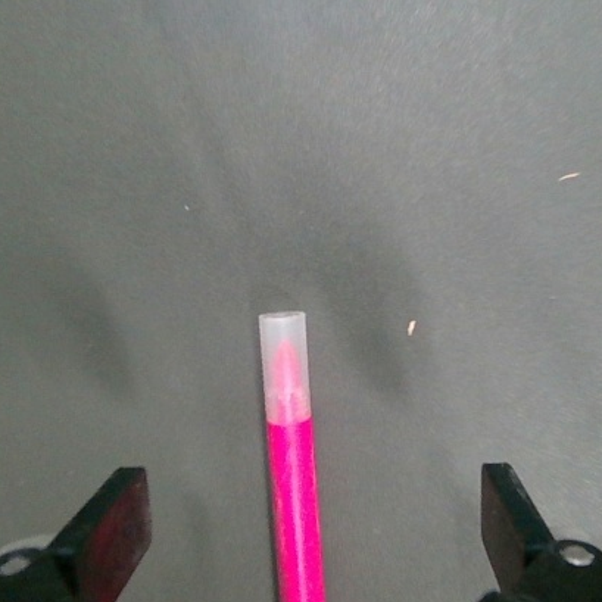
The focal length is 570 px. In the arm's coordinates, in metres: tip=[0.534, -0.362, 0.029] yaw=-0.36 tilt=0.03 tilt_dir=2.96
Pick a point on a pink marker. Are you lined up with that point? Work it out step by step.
Pink marker: at (298, 537)
Where the gripper would land: (327, 452)
Error right in the picture ~ -0.011 m
Error up in the picture ~ -0.025 m
Picture right, in the arm's axes = (cos(yaw), sin(yaw)) = (cos(-0.36), sin(-0.36)) = (0.936, -0.352)
Picture up, in the arm's axes = (-sin(yaw), cos(yaw)) = (0.352, 0.936)
Move = error right * picture right + error up * picture up = -0.011 * (0.936, -0.352) + (-0.025) * (0.352, 0.936) = (-0.019, -0.020) m
Target = tip + move = (0.534, -0.362) + (-0.019, -0.020) = (0.515, -0.382) m
Length of the move = sqrt((-0.019)**2 + (-0.020)**2) = 0.028 m
Lined up (within 0.02 m)? 0.028 >= 0.02, so no
